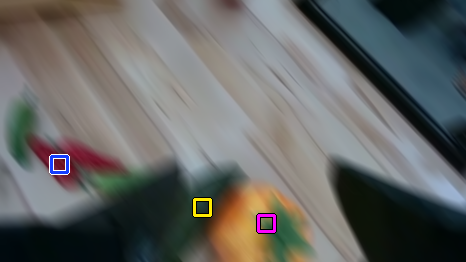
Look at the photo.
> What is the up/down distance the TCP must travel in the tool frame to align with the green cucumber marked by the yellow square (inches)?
3.1 inches down
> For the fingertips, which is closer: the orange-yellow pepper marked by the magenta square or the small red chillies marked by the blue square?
The orange-yellow pepper
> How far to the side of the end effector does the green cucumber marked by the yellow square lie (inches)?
1.6 inches left
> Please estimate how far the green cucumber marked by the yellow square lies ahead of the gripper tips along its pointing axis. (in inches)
2.9 inches
